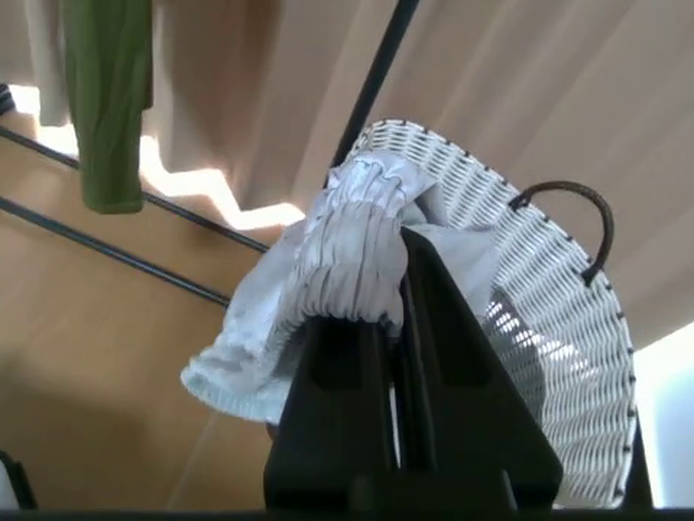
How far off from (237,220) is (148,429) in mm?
460

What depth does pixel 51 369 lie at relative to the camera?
0.72 m

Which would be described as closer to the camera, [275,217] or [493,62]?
[493,62]

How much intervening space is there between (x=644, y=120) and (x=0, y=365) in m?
1.11

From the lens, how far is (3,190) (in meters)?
0.86

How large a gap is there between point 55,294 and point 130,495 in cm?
35.4

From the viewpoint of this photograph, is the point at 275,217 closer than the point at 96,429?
No

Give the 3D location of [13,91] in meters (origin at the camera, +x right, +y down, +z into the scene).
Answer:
(-0.692, -0.350, 0.971)

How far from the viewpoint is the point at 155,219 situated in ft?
3.06

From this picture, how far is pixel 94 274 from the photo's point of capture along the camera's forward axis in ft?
2.72

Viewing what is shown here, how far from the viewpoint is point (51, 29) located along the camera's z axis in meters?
0.87

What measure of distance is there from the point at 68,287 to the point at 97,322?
8.4 cm

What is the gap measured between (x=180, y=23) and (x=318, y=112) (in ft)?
0.93

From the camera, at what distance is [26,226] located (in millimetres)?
839

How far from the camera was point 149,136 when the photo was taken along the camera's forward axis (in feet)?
3.38

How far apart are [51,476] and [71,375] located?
0.15 metres

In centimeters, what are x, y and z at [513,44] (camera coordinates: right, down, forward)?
(26.7, -34.5, 74.8)

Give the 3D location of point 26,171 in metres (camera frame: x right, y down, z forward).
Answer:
(-0.616, -0.171, 0.901)

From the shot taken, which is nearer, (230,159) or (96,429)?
(96,429)

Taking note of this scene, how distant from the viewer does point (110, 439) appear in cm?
69.6

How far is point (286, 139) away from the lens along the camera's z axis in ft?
3.23
